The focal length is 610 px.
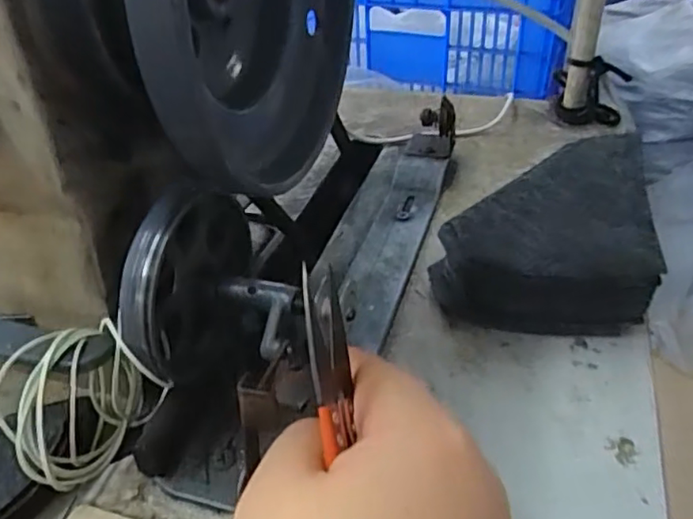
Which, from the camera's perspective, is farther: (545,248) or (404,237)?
(404,237)

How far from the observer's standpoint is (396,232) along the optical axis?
0.352 metres

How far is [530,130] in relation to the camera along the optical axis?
18.07 inches

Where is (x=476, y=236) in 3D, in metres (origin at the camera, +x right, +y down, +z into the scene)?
(0.060, -0.011, 0.280)

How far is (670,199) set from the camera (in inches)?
56.68

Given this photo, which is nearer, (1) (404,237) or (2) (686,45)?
(1) (404,237)

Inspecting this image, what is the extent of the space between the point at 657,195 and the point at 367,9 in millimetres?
918

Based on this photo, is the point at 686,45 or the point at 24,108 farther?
the point at 686,45

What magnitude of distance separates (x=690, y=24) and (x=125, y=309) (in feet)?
5.226

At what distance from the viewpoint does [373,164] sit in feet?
1.402

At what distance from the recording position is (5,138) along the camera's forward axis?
20.3cm

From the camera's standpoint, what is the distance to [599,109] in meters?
0.464

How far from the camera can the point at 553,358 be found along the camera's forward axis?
27.3 cm

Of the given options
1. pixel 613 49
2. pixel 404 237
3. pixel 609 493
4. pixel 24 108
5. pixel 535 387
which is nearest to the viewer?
pixel 24 108

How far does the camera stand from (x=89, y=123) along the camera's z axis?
223 mm

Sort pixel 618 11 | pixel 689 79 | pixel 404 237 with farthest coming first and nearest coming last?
pixel 618 11, pixel 689 79, pixel 404 237

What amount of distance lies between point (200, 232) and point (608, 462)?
0.182 meters

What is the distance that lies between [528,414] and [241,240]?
140mm

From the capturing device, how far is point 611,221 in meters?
0.284

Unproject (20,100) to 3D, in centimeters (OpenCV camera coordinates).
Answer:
(-10.4, -5.1, 19.4)

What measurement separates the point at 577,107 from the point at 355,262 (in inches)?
9.48

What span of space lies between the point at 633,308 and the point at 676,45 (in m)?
1.403

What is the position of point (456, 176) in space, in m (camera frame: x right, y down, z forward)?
(0.074, -0.056, 0.411)
